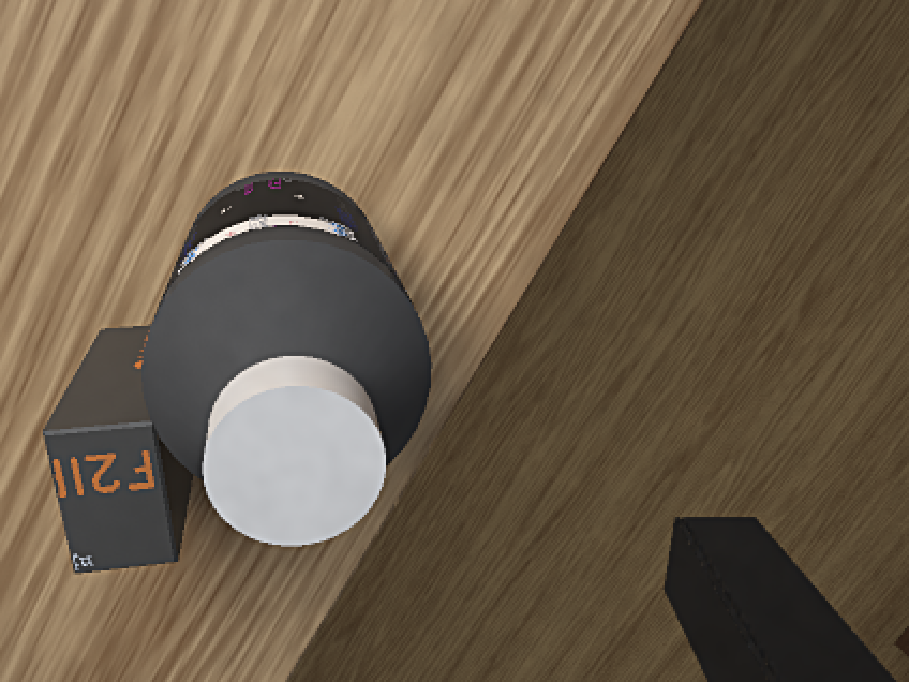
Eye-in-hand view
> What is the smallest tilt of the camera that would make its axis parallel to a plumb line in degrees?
24
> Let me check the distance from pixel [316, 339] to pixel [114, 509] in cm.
8
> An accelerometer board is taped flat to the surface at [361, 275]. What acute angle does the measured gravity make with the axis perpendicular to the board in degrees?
56
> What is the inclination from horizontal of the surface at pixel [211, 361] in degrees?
55
